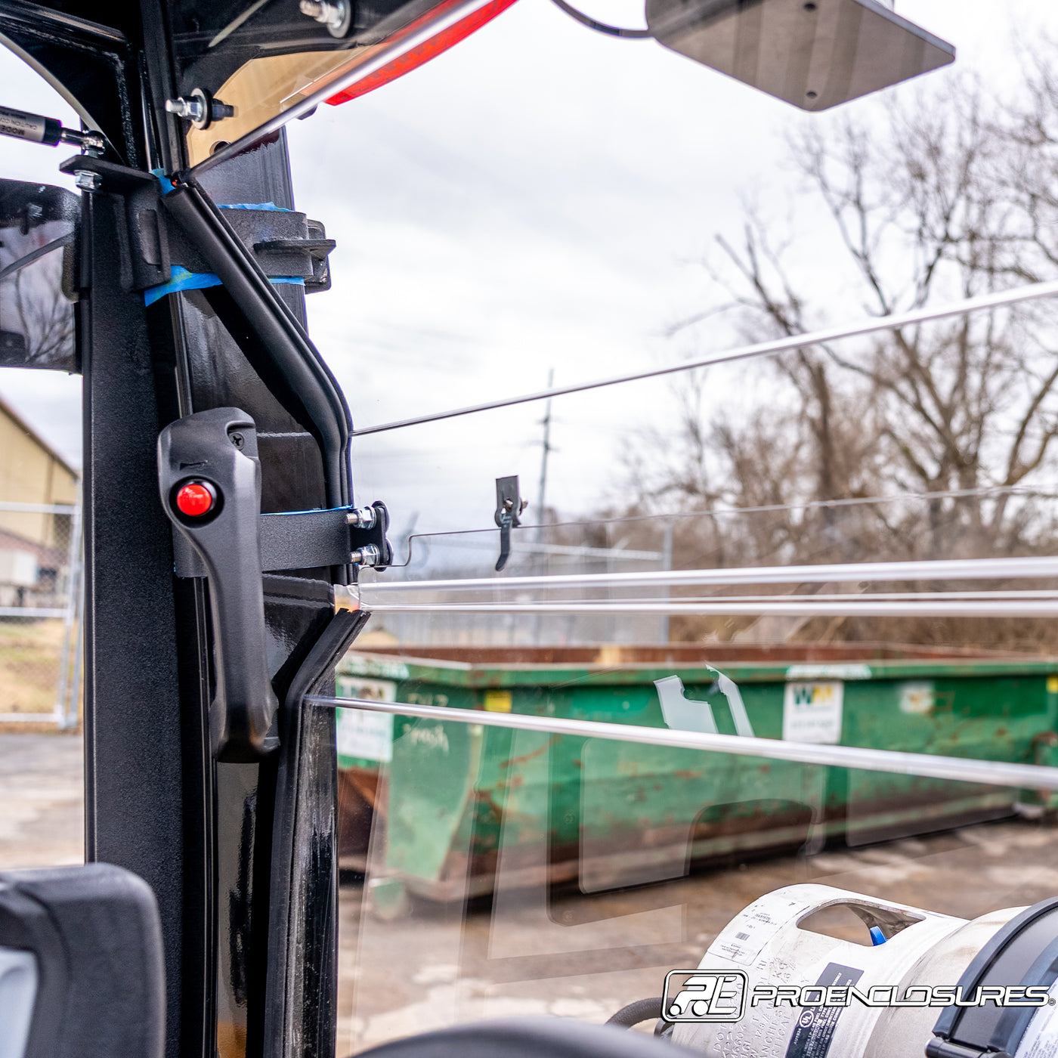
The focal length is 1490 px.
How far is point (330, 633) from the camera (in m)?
1.028
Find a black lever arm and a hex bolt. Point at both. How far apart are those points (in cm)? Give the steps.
Black lever arm: at (227, 560), depth ≈ 91.0 cm
Hex bolt: at (199, 108), depth ≈ 94.1 cm
Offset across the image ≈ 28.5 cm
Depth offset = 94.1 - 91.0 = 3.1 cm
Straight-line distance = sqrt(offset across the image^2 + depth offset^2) = sqrt(28.5^2 + 3.1^2) = 28.7 cm
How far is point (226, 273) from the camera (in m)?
0.990
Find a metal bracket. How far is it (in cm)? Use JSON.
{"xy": [310, 541], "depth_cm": 98.7}
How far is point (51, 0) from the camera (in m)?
0.970
